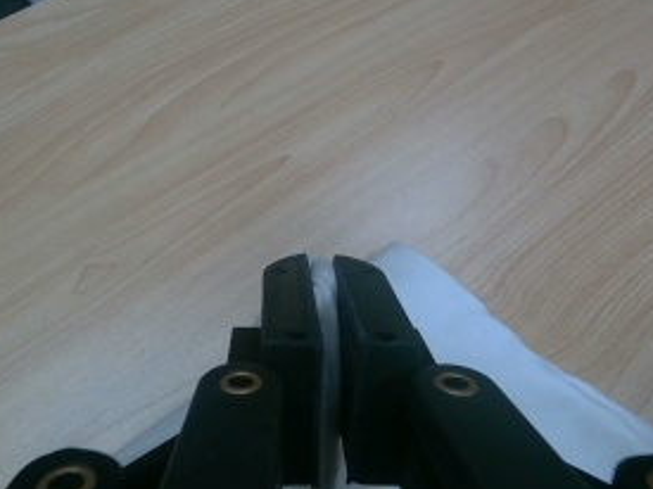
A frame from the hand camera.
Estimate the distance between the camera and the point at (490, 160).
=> 245 mm.
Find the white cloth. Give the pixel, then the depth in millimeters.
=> (525, 373), 187 mm
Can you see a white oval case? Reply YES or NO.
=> NO.
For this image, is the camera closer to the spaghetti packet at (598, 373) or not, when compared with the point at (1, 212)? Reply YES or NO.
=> This image doesn't seem to have a spaghetti packet in it.
